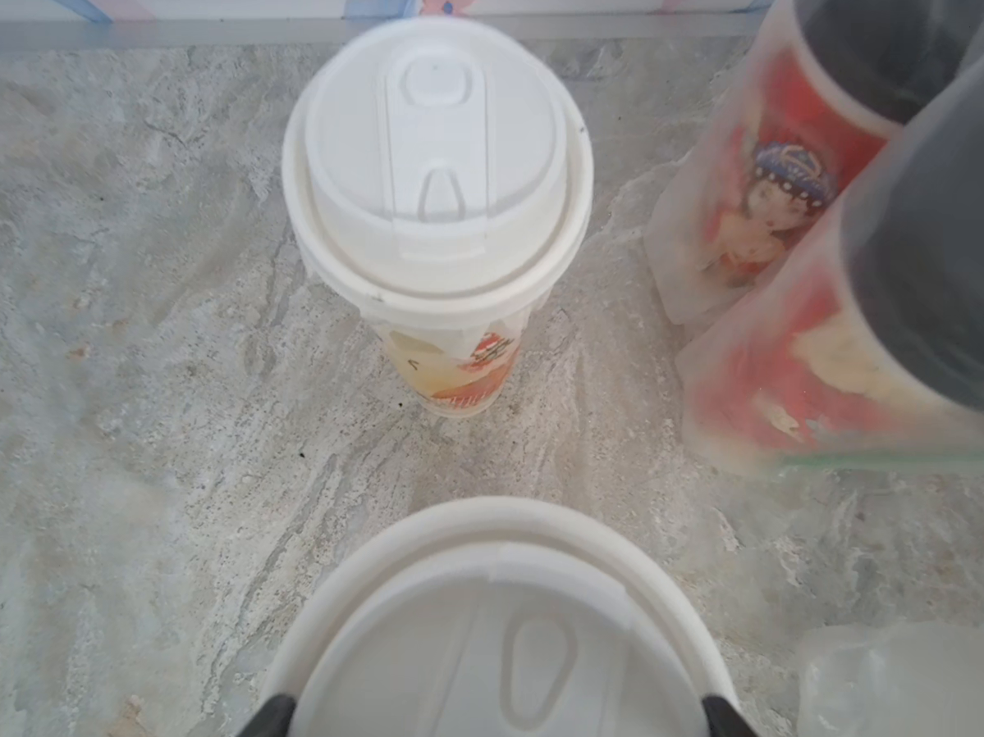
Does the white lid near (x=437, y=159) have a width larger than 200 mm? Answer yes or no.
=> No
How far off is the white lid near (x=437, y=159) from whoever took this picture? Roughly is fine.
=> Roughly 145 mm
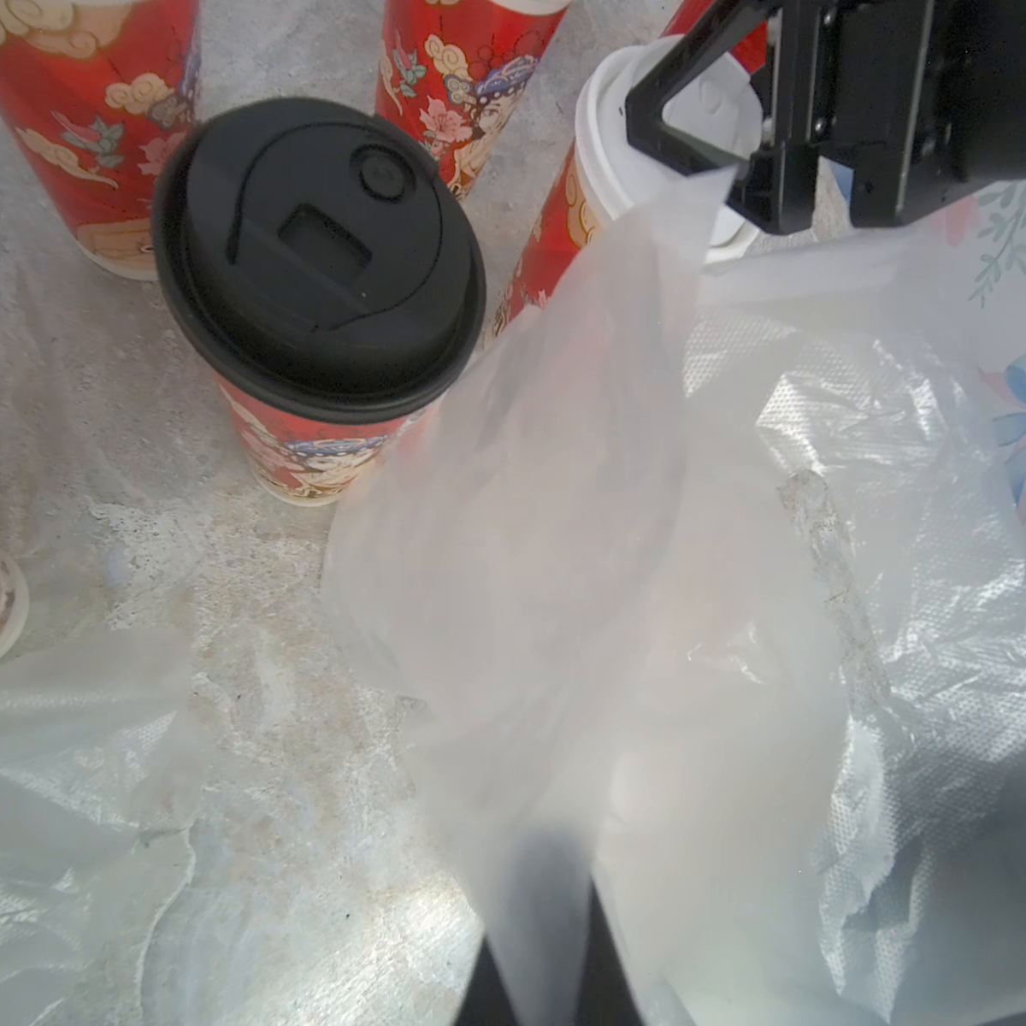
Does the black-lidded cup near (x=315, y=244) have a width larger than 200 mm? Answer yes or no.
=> No
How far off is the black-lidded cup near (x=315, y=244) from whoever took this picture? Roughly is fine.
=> Roughly 149 mm
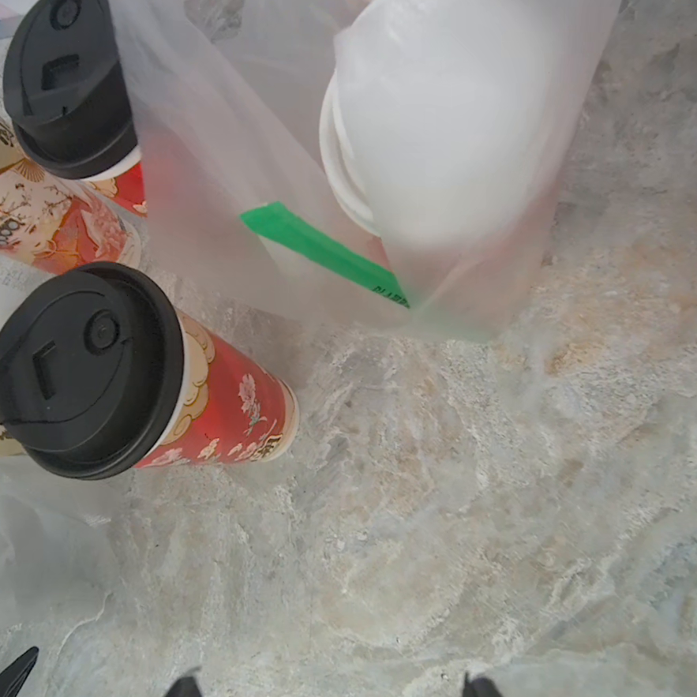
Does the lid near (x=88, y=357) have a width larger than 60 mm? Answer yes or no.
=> Yes
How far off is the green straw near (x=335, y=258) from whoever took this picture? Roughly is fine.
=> Roughly 173 mm
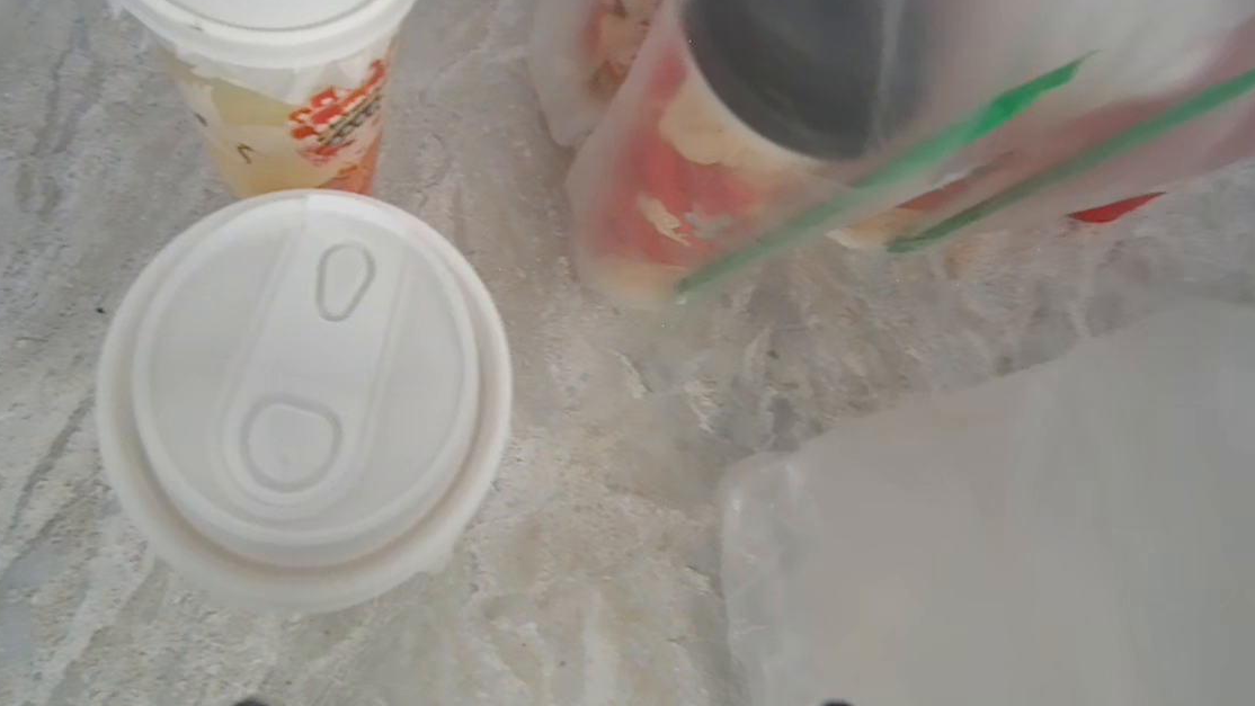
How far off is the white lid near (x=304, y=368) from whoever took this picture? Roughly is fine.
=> Roughly 158 mm
